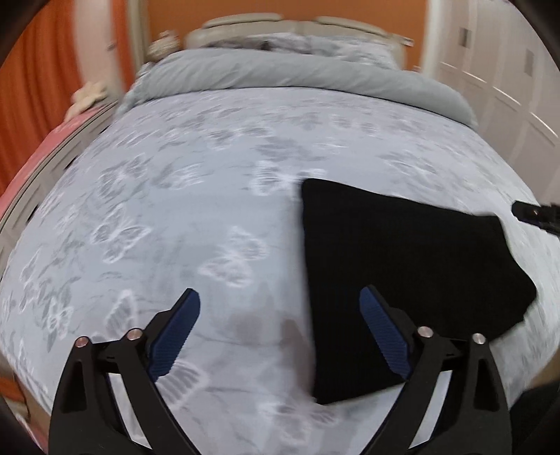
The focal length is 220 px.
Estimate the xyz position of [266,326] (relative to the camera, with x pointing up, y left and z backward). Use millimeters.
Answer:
(-91, 11, -183)

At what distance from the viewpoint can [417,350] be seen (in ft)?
0.194

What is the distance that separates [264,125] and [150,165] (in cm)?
26.7

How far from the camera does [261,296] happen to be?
0.203m

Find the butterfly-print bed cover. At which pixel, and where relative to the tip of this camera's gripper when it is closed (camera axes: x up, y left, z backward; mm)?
[174,209], offset (60, 147, -149)

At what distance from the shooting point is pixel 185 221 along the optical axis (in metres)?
0.266

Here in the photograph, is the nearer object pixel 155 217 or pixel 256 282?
pixel 256 282

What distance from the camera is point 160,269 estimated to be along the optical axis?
0.218 metres

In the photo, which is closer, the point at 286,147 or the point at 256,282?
the point at 256,282

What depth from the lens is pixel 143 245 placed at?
0.239 meters

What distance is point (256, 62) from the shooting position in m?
0.712

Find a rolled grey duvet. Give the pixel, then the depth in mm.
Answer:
[298, 73], 704 mm

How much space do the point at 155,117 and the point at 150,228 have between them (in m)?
0.544

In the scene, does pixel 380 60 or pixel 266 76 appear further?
pixel 380 60

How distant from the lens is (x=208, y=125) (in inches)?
18.55

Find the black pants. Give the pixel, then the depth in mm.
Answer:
[402, 263], 206 mm

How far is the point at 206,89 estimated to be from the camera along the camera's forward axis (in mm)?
747

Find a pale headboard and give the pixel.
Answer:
(280, 25)

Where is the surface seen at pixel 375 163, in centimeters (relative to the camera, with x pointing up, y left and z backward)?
(11.9, -17.8, -35.8)

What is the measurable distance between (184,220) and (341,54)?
1.253 meters

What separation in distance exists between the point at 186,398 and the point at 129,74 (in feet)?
6.784
